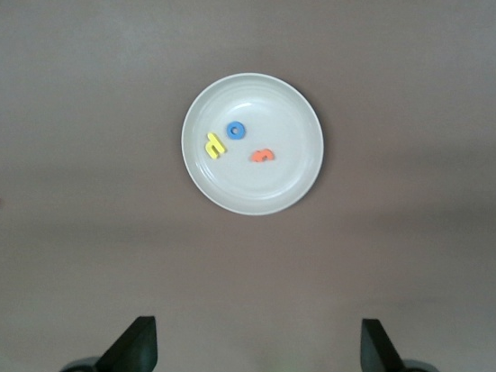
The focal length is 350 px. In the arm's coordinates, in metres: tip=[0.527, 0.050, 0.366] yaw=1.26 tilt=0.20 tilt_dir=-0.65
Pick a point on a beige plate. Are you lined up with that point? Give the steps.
Beige plate: pixel (265, 197)
Going straight down, the gripper lands at: (291, 165)
Offset right in the picture ≈ -0.039 m
Offset up in the picture ≈ -0.048 m
Picture right, in the arm's axes = (cos(yaw), sin(yaw)) = (cos(1.26), sin(1.26)) = (0.306, 0.952)
Picture up, in the arm's axes = (-sin(yaw), cos(yaw)) = (-0.952, 0.306)
Move = offset right · picture right + offset up · picture up = -0.039 · (0.306, 0.952) + (-0.048) · (-0.952, 0.306) = (0.034, -0.052) m
Goal = tip + move = (0.527, 0.050) + (0.034, -0.052) = (0.561, -0.002) m
Distance to move = √(0.034² + (-0.052)²) = 0.062 m
Lined up (within 0.02 m)? 0.062 ≥ 0.02, so no
